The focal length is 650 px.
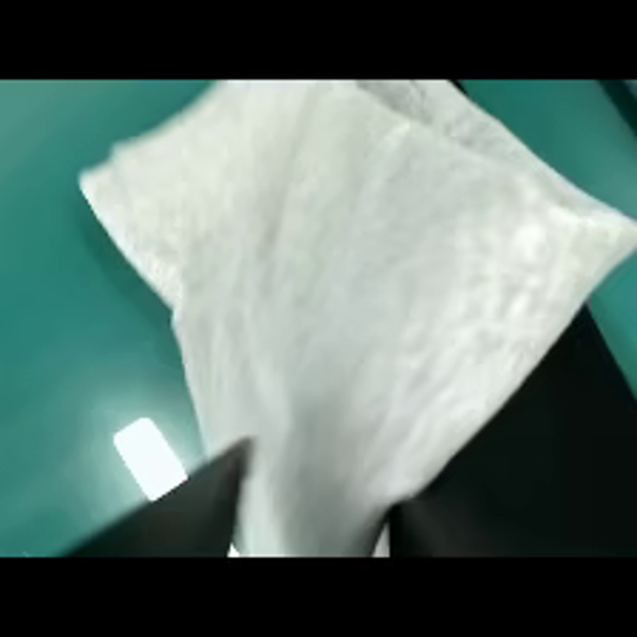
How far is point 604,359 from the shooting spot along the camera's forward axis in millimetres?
384

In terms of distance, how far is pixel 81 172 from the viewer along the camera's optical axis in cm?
43.6

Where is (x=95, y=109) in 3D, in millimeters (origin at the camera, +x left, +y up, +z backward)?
(121, 163, -434)

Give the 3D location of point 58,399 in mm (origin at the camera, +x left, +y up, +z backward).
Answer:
(147, -31, -440)

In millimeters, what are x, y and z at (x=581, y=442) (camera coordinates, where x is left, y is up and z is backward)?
(-180, -52, -386)

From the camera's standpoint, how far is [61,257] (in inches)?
17.26

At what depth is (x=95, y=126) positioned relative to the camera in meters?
0.434

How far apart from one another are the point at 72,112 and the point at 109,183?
0.202 feet

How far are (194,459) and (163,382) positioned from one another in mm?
54

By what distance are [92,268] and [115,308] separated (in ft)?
0.102

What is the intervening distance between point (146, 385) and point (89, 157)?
6.17 inches

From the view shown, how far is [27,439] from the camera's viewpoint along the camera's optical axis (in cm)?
44.3

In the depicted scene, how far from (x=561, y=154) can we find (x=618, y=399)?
5.80 inches

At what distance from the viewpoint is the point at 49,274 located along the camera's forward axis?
44.0cm

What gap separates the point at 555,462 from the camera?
0.388 m

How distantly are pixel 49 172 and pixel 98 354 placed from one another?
127mm

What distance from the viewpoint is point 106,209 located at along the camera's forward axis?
419mm

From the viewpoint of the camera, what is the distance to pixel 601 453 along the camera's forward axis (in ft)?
1.263
